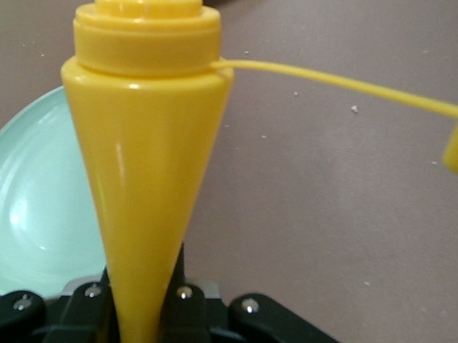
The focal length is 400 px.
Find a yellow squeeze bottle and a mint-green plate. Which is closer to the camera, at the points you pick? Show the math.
Yellow squeeze bottle: at (146, 92), depth ≈ 8.1 cm
Mint-green plate: at (28, 231), depth ≈ 32.0 cm
Comparison: 8.1 < 32.0
Closer: yellow squeeze bottle
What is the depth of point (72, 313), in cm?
10.7
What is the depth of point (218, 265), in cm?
25.7
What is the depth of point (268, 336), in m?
0.097
